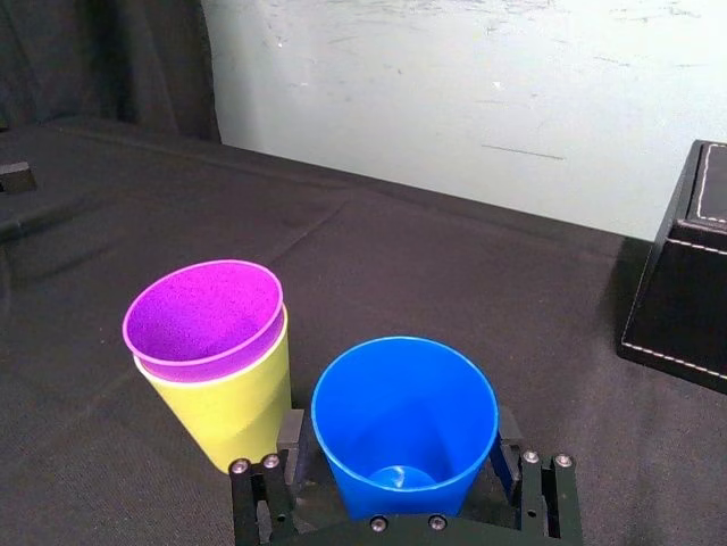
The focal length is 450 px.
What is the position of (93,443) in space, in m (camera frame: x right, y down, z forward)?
(-0.148, 0.088, 0.240)

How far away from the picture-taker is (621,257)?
0.353 metres

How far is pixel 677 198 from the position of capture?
238 mm

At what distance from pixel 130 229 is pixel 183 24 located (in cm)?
46.6

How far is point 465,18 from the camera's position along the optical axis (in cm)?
59.5

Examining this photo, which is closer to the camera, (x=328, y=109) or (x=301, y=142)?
(x=328, y=109)

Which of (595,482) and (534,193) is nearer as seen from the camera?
(595,482)

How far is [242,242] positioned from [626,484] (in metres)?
0.325

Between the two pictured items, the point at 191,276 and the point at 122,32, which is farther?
the point at 122,32

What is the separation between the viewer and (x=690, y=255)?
0.218m

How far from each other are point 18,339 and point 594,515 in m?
0.367

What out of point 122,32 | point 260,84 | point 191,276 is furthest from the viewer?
point 260,84

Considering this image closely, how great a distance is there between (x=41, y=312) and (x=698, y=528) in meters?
0.419

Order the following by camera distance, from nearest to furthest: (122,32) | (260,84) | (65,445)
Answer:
(65,445) → (122,32) → (260,84)

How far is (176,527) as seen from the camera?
0.203m

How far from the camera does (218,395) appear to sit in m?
0.170

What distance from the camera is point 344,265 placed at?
36.1 centimetres

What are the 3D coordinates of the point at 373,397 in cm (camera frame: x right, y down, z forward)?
(0.2, 5.0, 19.1)

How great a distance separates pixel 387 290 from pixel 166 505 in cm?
19.3

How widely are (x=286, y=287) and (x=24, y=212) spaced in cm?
32.6

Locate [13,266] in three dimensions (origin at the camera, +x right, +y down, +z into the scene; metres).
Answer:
(-0.305, -0.012, 0.381)

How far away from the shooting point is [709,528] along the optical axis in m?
0.193

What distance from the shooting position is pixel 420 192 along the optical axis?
1.481 feet
